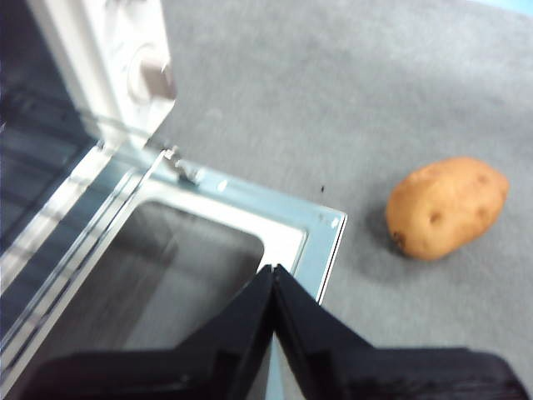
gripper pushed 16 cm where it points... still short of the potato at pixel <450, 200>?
no
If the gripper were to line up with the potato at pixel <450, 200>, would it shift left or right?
right
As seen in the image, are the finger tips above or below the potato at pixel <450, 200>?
below
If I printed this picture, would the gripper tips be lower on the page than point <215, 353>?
no
